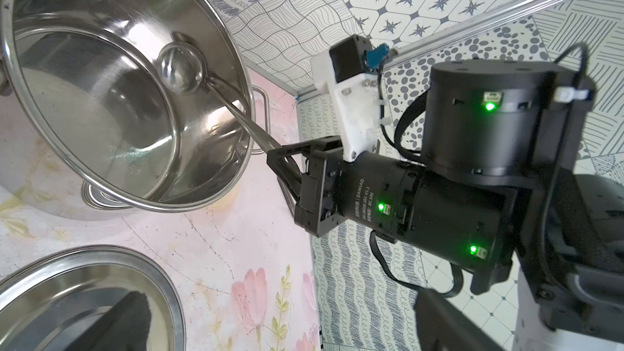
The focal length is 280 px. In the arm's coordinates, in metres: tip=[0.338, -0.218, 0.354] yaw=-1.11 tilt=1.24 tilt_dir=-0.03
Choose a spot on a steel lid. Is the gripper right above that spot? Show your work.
Steel lid: at (19, 326)
Spot straight below the gripper: (1, 314)
Gap right in the image ≈ 0.017 m
Gap up in the image ≈ -0.008 m
Image right, in the arm's axes = (cos(yaw), sin(yaw)) = (cos(-1.11), sin(-1.11)) = (0.445, -0.896)
Image up, in the arm's axes = (-sin(yaw), cos(yaw)) = (0.896, 0.445)
Move = gap right × image right + gap up × image up = 0.017 × (0.445, -0.896) + (-0.008) × (0.896, 0.445) = (0.000, -0.019) m
New position = tip + move = (0.338, -0.218) + (0.000, -0.019) = (0.338, -0.237) m
Distance to move = √(0.000² + (-0.019)²) = 0.019 m
Lined up (within 0.02 m)? 0.019 < 0.02, so yes
